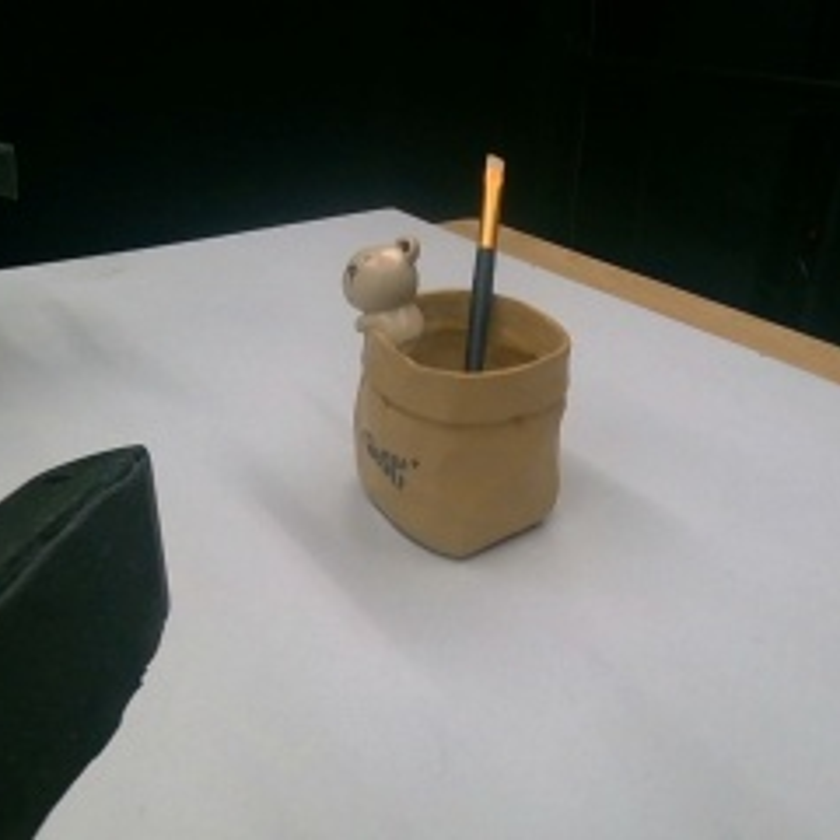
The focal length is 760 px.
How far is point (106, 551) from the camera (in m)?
0.075
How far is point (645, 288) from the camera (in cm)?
60.7
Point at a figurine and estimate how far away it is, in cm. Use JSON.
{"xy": [379, 281], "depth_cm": 26.4}
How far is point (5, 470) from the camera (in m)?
0.318
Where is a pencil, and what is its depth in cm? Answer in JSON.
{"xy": [484, 278], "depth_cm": 29.4}
